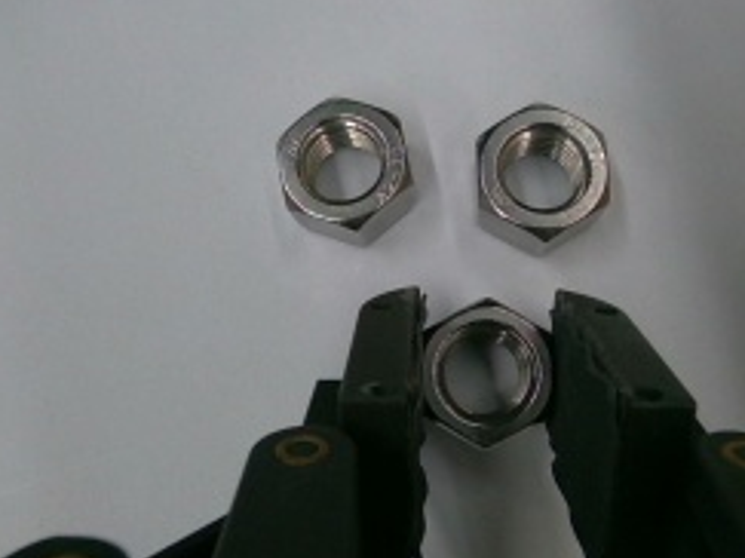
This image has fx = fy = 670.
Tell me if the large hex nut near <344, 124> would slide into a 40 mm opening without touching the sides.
Yes.
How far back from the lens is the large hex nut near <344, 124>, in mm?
That's 113 mm.
